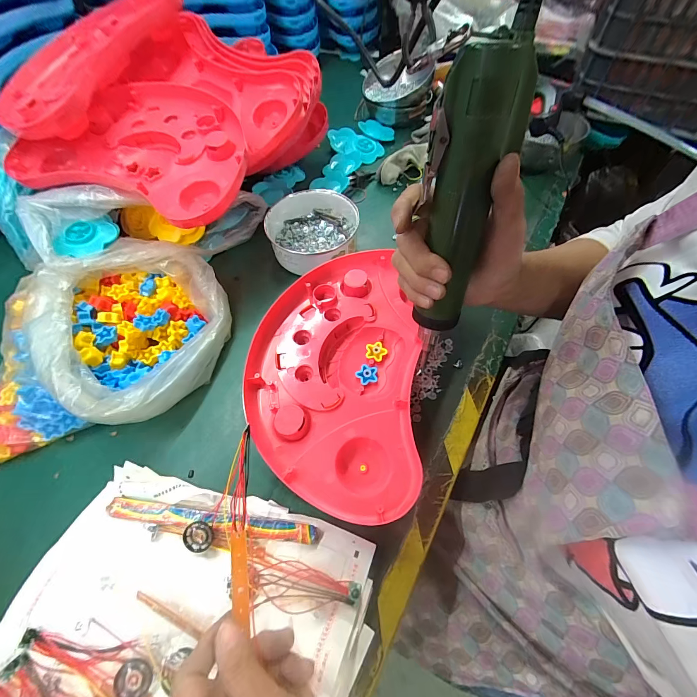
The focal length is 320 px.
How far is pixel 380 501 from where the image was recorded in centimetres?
30.0

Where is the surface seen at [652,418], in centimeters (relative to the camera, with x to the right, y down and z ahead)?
(16.5, 3.8, 17.1)

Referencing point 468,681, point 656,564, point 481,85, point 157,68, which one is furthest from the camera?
point 157,68

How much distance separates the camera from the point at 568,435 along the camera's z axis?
0.695ft

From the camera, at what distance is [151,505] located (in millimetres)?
319

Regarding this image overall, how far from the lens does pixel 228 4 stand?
493 millimetres

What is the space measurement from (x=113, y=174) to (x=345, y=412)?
1.496 ft

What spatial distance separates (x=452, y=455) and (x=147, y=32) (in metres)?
0.68

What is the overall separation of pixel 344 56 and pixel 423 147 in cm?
36.9

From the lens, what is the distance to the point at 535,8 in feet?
0.54

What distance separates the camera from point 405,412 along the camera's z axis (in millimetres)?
347

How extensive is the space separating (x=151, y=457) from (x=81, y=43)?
1.962ft

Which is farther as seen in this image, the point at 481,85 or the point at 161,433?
the point at 161,433

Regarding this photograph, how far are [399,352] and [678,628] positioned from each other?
29.0 centimetres

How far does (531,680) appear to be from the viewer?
0.30 meters

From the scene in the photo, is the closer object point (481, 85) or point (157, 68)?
point (481, 85)

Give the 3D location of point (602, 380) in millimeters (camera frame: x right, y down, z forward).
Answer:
(166, 21, 207)

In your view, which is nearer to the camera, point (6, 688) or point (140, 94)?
point (6, 688)

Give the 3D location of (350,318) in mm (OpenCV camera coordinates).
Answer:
(3, -39, 413)

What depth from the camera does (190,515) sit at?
0.32m

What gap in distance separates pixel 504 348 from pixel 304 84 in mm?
477

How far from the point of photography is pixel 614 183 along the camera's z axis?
79.9 cm

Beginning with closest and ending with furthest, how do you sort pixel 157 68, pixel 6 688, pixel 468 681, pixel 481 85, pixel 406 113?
pixel 481 85, pixel 6 688, pixel 468 681, pixel 157 68, pixel 406 113
